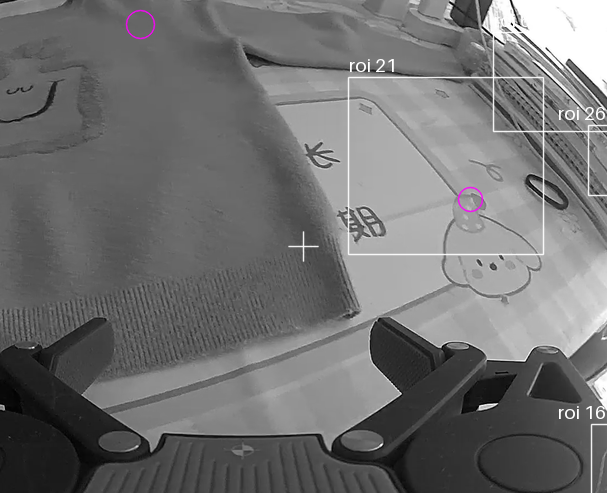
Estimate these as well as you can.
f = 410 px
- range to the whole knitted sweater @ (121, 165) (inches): 9
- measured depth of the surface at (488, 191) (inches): 12
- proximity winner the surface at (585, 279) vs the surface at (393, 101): surface at (585, 279)
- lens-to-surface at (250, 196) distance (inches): 9
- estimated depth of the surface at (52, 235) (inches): 7
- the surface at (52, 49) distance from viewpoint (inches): 11
